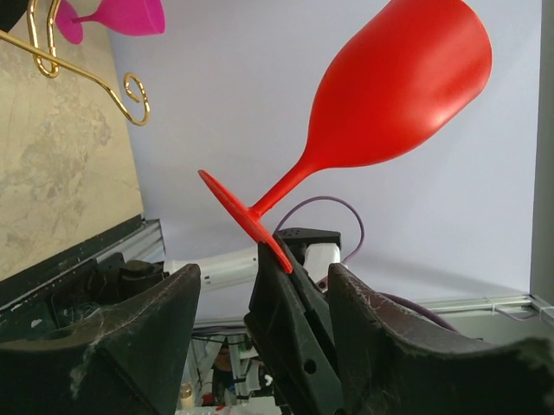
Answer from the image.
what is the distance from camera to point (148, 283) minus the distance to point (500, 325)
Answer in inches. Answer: -11.1 inches
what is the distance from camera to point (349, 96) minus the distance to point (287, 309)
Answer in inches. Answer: -1.1 inches
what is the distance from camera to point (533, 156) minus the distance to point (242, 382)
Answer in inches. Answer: -26.7 inches
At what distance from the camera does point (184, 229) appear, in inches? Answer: 34.3 inches
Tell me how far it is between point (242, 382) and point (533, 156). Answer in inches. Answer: 51.5 inches
